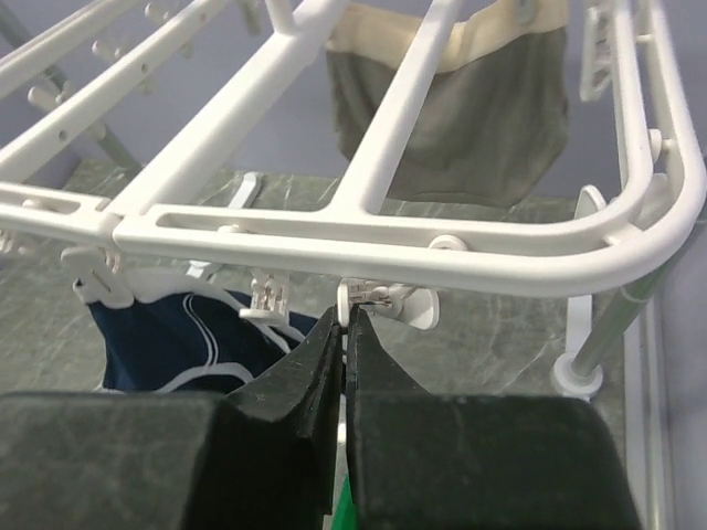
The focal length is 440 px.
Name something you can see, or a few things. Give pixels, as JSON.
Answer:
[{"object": "olive-grey garment", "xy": [464, 122]}]

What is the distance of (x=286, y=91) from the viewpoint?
0.68 meters

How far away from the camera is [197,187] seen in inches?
7.59

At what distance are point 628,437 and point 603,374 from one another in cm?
7.7

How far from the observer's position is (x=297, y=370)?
0.09 m

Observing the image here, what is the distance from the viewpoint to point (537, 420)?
3.3 cm

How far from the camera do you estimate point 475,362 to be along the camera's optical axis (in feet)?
1.95

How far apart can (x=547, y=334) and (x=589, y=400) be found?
0.324ft

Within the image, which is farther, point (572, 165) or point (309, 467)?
point (572, 165)

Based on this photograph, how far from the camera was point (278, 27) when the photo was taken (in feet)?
0.83

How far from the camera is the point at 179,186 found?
184mm

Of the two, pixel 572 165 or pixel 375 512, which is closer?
pixel 375 512

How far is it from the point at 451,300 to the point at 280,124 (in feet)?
1.34

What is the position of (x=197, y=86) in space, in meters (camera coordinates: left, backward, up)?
(0.275, -0.721, 0.295)

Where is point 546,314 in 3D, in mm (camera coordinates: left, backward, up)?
(-260, -609, -72)

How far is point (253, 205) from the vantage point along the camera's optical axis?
816 mm

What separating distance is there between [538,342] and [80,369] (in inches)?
28.10

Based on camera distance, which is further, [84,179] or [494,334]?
[84,179]
